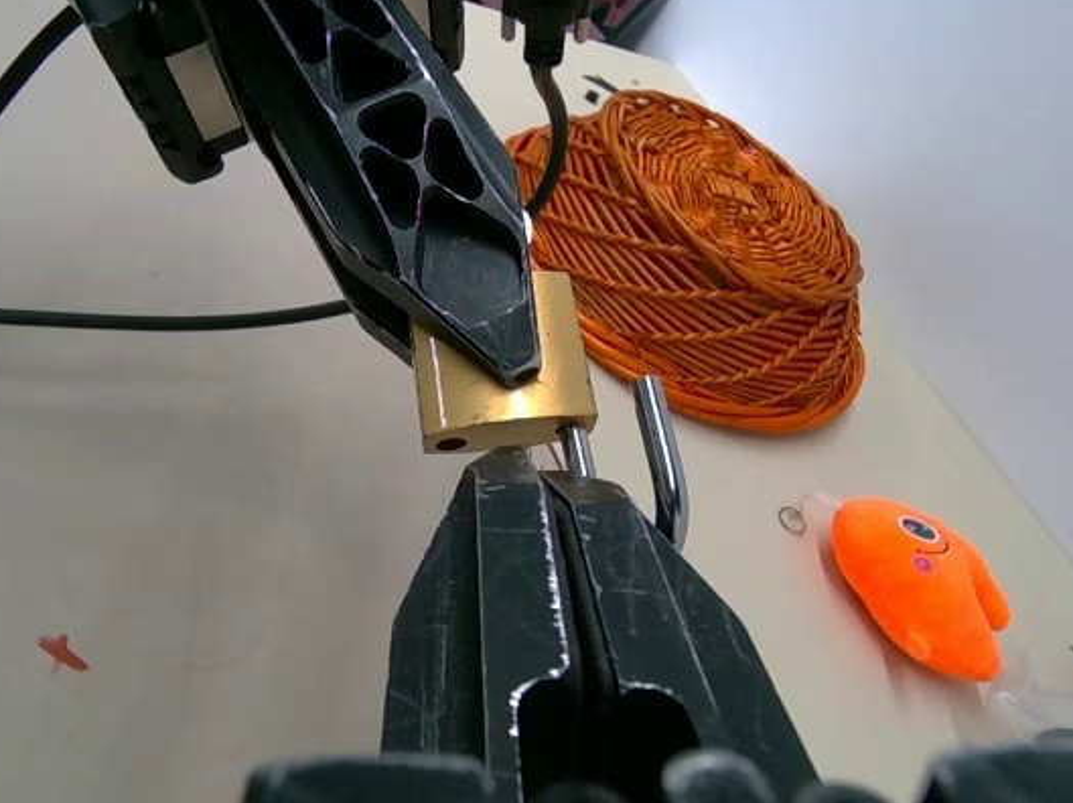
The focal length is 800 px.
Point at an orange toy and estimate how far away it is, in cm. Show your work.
Pixel: (919, 576)
Opposite edges: (843, 504), (998, 659)
Span in the image = √((998 − 843)² + (659 − 504)²) = 219 px
Physical span ≈ 10.4 cm
Distance from the camera = focal length × physical span / span in the image = 800 × 10.4 / 219 = 38.0 cm
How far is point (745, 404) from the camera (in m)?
0.45
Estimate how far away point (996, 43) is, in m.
0.60
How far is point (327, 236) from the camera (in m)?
0.11
